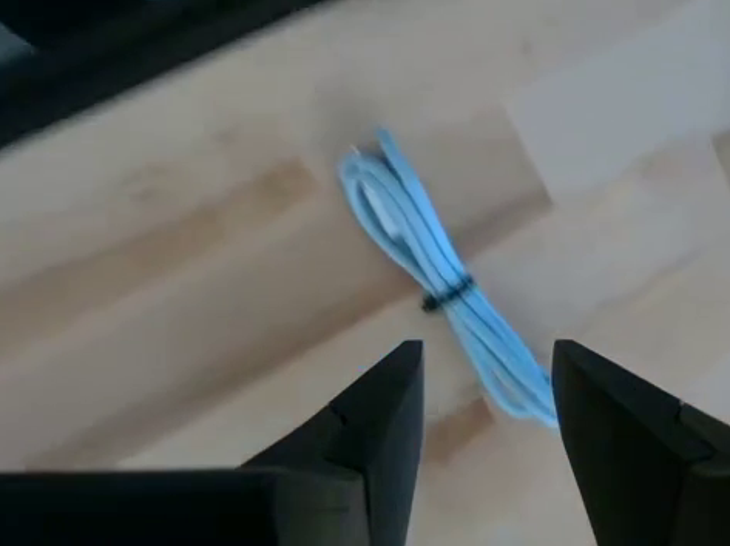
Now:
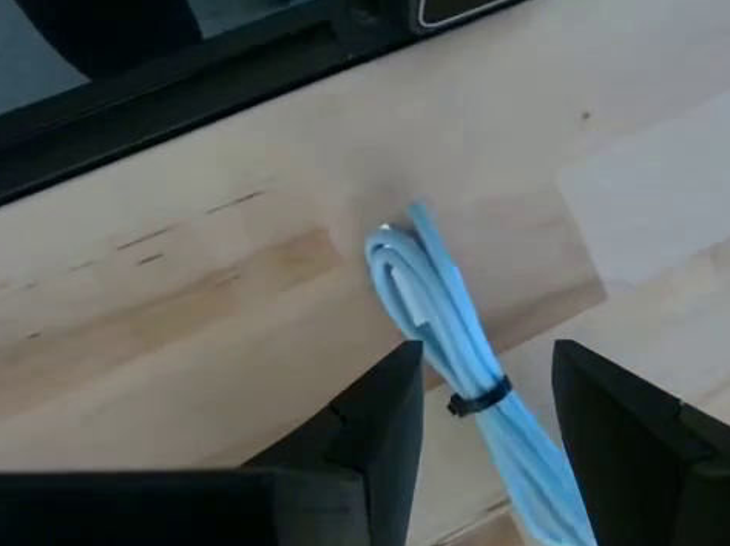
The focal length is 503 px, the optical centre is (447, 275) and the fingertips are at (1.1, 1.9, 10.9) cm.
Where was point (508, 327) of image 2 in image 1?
[470, 236]
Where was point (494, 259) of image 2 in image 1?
[454, 177]
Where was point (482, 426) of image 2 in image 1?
[451, 319]
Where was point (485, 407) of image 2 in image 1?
[454, 302]
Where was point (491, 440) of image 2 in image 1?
[460, 329]
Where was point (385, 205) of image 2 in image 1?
[352, 133]
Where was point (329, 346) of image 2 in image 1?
[313, 261]
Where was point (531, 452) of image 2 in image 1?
[495, 337]
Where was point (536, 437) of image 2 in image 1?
[498, 325]
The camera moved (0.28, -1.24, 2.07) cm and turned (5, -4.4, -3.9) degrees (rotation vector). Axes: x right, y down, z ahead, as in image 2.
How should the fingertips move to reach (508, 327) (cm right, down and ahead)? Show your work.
Same point in image 1: (470, 236)
Lens distortion: small
Without the rotation = (470, 236) rotated by (-5, 4.4, 3.9) degrees = (510, 283)
Parallax in y = 283 - 327 = -44 px
Pixels from centre = 283 - 275 = 8 px
Depth = (focal length · move down - pixels from centre · move ahead) / parallax = (503 · (-1.24) - 8 · 2.07) / (-44) = (-623.72 - 16.56) / (-44) = -640.28 / (-44) = 14.6 cm
Right of the camera = (x - centre x) · depth / focal length = (508 - 447) · 14.6 / 503 = 1.8 cm
Down from the camera = (y - centre y) · depth / focal length = (327 - 275) · 14.6 / 503 = 1.5 cm
Offset = (right, down, depth) - fingertips = (1.8, 1.5, 14.6) - (1.1, 1.9, 10.9) = (0.7, -0.4, 3.7) cm
Between the fingers? no
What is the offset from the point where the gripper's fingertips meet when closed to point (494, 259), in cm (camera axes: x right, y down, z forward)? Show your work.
Same point in image 1: (454, 177)
Lens distortion: small
Without the rotation = (454, 177) rotated by (-5, 4.4, 3.9) degrees = (498, 224)
Parallax in y = 224 - 259 = -35 px
Pixels from centre = 224 - 275 = -51 px
Depth = (focal length · move down - pixels from centre · move ahead) / parallax = (503 · (-1.24) - (-51) · 2.07) / (-35) = (-623.72 - (-105.57)) / (-35) = -518.15 / (-35) = 14.8 cm
Right of the camera = (x - centre x) · depth / focal length = (494 - 447) · 14.8 / 503 = 1.4 cm
Down from the camera = (y - centre y) · depth / focal length = (259 - 275) · 14.8 / 503 = -0.5 cm
Offset = (right, down, depth) - fingertips = (1.4, -0.5, 14.8) - (1.1, 1.9, 10.9) = (0.3, -2.4, 3.9) cm
Between the fingers? no
